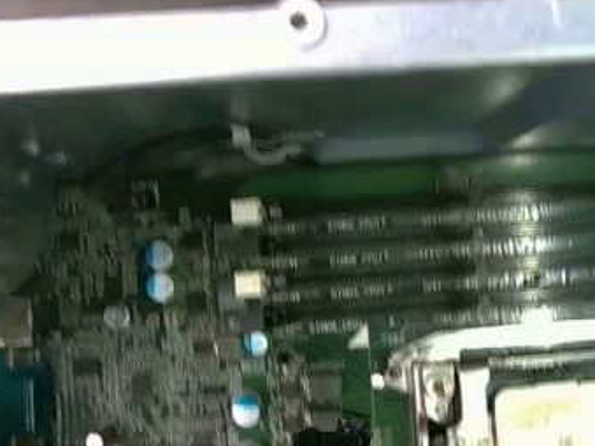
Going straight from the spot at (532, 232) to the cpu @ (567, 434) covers sixty-one millimetres.
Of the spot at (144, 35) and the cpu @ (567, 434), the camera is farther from the cpu @ (567, 434).
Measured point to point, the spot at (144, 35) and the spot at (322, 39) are seventeen millimetres apart.
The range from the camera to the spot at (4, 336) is one hundred eighty-four millimetres.
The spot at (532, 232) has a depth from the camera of two hundred nineteen millimetres.
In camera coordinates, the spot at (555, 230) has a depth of two hundred nineteen millimetres.
